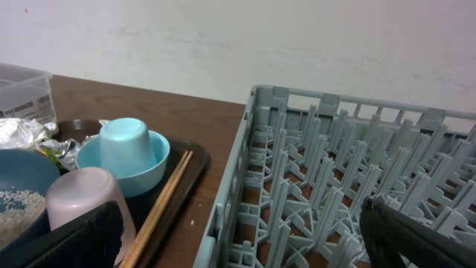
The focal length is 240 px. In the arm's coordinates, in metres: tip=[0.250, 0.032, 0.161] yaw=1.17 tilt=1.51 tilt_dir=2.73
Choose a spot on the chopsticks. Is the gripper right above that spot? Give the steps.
Chopsticks: pixel (167, 196)
Spot straight below the gripper: below the picture
Offset right in the picture ≈ -0.081 m
Offset up in the picture ≈ 0.170 m
Picture right, in the arm's axes = (cos(yaw), sin(yaw)) = (cos(1.17), sin(1.17)) = (0.390, 0.921)
Picture up, in the arm's axes = (-sin(yaw), cos(yaw)) = (-0.921, 0.390)
Move = offset right * picture right + offset up * picture up = -0.081 * (0.390, 0.921) + 0.170 * (-0.921, 0.390) = (-0.188, -0.008) m
Target = tip + move = (0.250, 0.032) + (-0.188, -0.008) = (0.062, 0.024) m
Distance to move = sqrt((-0.188)^2 + (-0.008)^2) = 0.188 m
Lined up (within 0.02 m)? 0.188 >= 0.02, so no
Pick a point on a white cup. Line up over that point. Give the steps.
White cup: pixel (85, 201)
Spot straight below the gripper: below the picture
Offset right in the picture ≈ -0.124 m
Offset up in the picture ≈ 0.085 m
Picture right, in the arm's axes = (cos(yaw), sin(yaw)) = (cos(1.17), sin(1.17)) = (0.390, 0.921)
Picture up, in the arm's axes = (-sin(yaw), cos(yaw)) = (-0.921, 0.390)
Move = offset right * picture right + offset up * picture up = -0.124 * (0.390, 0.921) + 0.085 * (-0.921, 0.390) = (-0.127, -0.081) m
Target = tip + move = (0.250, 0.032) + (-0.127, -0.081) = (0.123, -0.049) m
Distance to move = sqrt((-0.127)^2 + (-0.081)^2) = 0.151 m
Lined up already (within 0.02 m)? 0.151 >= 0.02, so no
